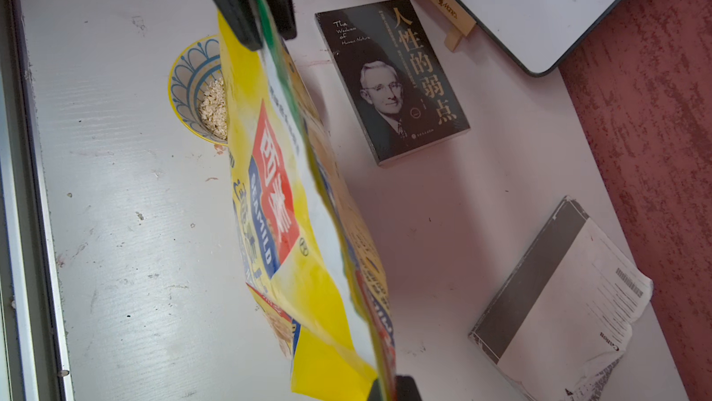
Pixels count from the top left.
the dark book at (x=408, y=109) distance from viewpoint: 16.0 in
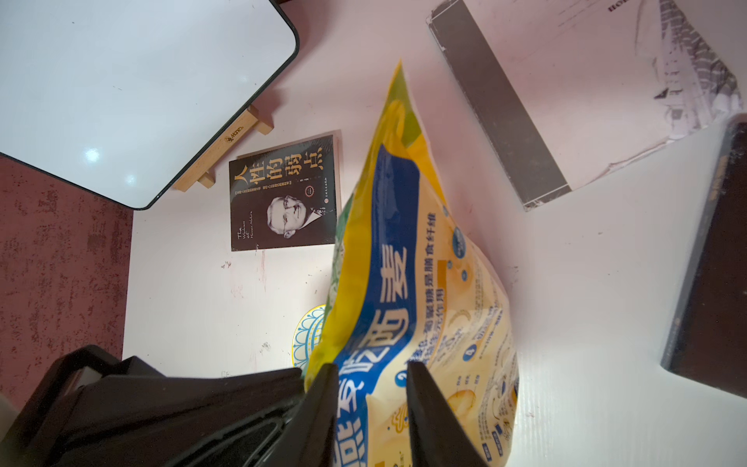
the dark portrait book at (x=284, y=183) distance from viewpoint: 16.0 in
